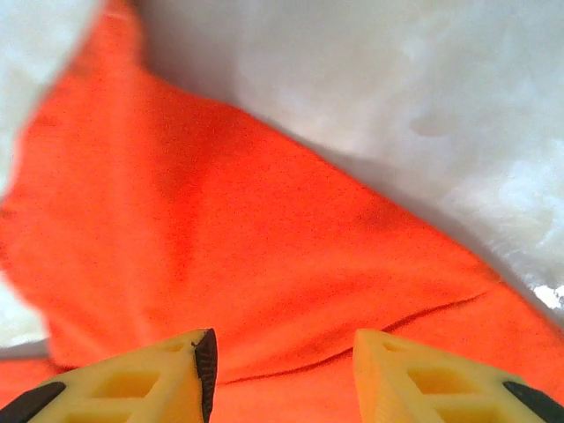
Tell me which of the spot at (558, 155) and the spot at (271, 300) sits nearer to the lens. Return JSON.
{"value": "spot at (558, 155)"}

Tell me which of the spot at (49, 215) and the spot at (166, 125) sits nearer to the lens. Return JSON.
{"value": "spot at (166, 125)"}

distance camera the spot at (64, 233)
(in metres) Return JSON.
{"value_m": 0.162}

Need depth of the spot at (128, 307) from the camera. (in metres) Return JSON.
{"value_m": 0.165}

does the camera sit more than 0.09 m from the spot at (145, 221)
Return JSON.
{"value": true}

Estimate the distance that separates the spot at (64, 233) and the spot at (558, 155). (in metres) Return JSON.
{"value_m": 0.194}

